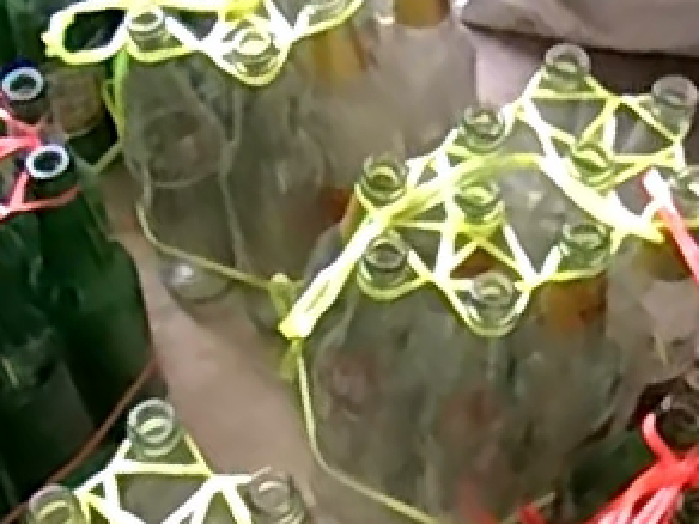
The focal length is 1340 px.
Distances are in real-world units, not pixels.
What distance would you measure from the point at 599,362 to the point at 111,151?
1.240ft

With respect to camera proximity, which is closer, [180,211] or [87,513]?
[87,513]

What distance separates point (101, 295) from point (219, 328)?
169 mm

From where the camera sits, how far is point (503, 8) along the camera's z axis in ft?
3.54

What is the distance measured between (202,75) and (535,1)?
1.008 ft

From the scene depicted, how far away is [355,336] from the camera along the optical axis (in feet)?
2.60

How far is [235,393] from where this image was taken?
93.0 centimetres

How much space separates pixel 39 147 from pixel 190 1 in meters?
0.15

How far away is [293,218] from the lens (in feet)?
2.97

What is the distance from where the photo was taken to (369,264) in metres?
0.72

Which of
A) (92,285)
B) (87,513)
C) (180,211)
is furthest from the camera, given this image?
(180,211)

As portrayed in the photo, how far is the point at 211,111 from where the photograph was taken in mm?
894

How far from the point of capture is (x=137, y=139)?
0.89m

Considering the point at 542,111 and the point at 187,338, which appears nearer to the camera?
the point at 542,111

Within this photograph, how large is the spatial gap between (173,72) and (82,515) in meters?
0.35

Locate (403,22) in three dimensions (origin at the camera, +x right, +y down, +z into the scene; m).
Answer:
(0.035, -0.155, 0.872)

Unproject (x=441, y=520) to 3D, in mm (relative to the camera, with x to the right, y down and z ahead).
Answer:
(56, 158, 826)

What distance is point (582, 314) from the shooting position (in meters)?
0.77

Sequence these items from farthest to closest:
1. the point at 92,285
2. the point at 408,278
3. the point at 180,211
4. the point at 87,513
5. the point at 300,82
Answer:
the point at 180,211 > the point at 300,82 > the point at 92,285 > the point at 408,278 > the point at 87,513

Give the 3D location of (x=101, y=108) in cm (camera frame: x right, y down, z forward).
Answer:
(-17.8, -11.0, 95.5)

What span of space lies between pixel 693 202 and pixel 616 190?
42 mm

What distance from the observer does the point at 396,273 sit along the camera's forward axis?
2.372ft

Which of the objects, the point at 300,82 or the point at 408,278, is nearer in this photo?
the point at 408,278
